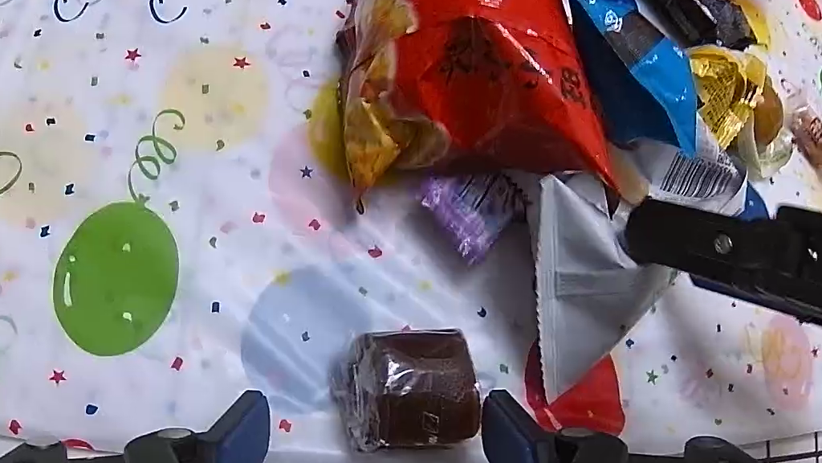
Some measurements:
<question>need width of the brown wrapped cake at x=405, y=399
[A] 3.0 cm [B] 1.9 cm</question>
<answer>A</answer>
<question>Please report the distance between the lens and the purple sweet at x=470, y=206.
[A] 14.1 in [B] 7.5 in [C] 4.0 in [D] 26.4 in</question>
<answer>B</answer>
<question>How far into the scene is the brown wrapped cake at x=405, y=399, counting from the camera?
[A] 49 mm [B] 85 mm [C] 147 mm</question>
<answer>C</answer>
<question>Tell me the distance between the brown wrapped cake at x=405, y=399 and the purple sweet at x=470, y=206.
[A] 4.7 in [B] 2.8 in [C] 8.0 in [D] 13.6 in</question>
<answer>B</answer>
